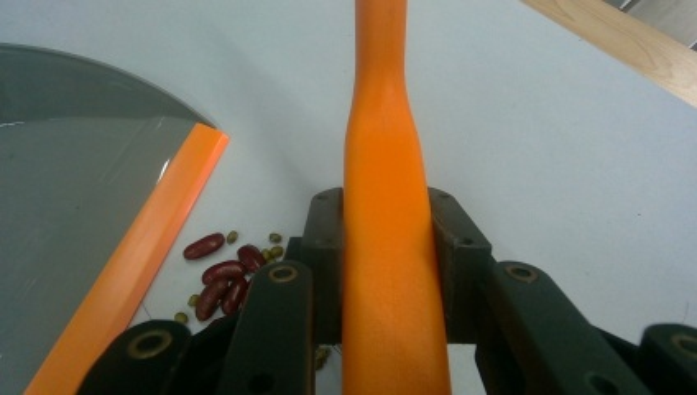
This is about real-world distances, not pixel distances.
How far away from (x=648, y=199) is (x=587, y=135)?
4.4 cm

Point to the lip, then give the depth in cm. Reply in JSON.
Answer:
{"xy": [140, 264], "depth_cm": 14.3}

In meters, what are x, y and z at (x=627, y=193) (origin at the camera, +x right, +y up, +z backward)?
(0.142, 0.002, -0.180)

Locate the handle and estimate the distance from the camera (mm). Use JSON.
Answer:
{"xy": [387, 204], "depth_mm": 90}

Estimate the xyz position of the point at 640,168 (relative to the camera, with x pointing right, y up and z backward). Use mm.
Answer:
(156, 15, -189)

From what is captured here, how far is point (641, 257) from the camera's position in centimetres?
16.3

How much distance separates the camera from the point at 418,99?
201 millimetres

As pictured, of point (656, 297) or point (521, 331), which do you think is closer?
point (521, 331)

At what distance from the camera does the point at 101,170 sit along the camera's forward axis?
16.5 cm

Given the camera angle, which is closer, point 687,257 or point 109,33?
point 687,257

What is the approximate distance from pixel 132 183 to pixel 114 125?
38mm

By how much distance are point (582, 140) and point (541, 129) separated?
0.075 feet

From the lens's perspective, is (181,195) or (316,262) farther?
(181,195)

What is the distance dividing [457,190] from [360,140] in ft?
0.28

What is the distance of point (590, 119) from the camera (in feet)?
0.67

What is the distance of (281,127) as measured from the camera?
0.18 m

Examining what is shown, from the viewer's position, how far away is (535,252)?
0.16 m

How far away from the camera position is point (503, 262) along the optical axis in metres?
0.07

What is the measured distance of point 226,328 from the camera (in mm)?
67
